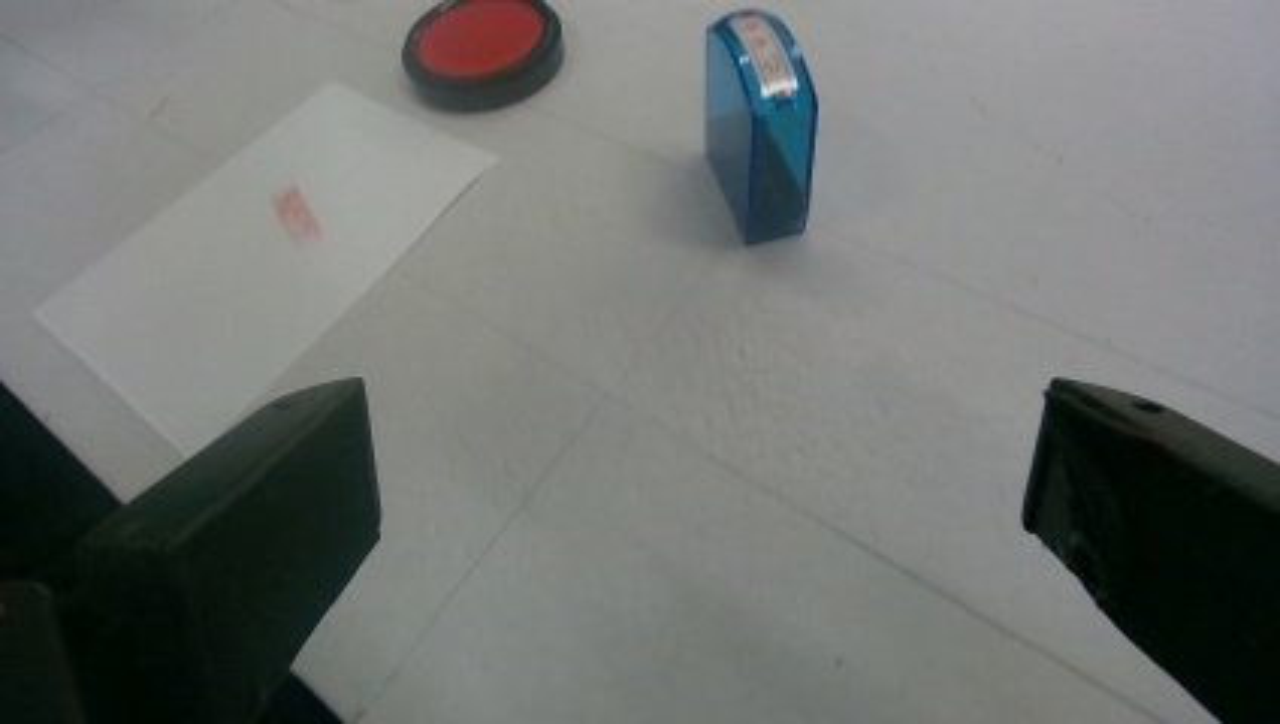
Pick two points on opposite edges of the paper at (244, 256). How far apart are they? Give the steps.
Real size ≈ 14.7 cm
Endpoints: (115, 387), (390, 111)
Size in pixels = √((390 - 115)² + (387 - 111)²) = 390 px
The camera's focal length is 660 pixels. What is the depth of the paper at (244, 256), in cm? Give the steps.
Distance = focal length × real size / size in pixels = 660 × 14.7 / 390 = 24.9 cm
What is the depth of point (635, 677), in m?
0.160
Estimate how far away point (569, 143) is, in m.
0.258
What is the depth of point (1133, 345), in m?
0.191
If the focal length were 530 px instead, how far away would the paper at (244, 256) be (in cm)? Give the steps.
Distance = focal length × real size / size in pixels = 530 × 14.7 / 390 = 20.0 cm
